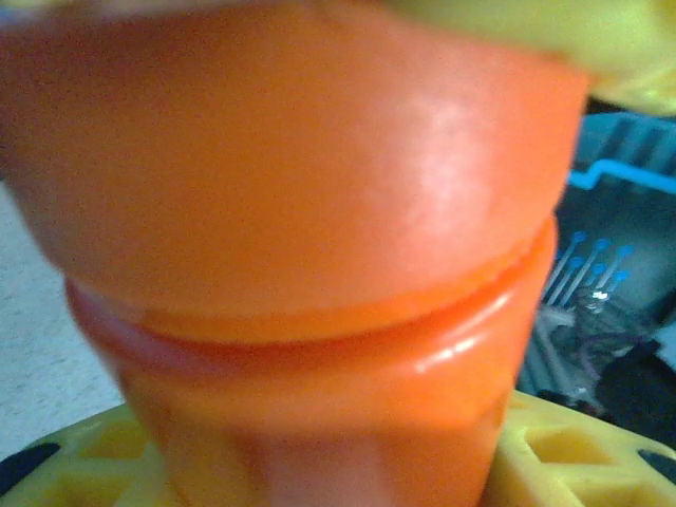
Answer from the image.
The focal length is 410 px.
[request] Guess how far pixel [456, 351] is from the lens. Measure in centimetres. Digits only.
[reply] 4.4
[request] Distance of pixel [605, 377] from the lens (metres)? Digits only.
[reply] 0.356
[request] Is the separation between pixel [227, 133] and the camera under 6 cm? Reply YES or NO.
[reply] YES.
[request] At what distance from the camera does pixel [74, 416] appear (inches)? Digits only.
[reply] 12.7
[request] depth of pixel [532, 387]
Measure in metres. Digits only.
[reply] 0.493
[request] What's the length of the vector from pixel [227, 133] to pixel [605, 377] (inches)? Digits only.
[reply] 16.5
